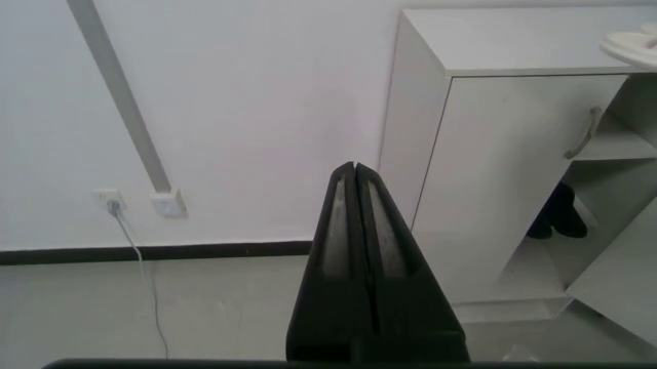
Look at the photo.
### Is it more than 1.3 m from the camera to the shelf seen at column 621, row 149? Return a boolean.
False

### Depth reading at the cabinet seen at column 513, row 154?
Roughly 0.576 m.

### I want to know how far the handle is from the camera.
0.547 m.

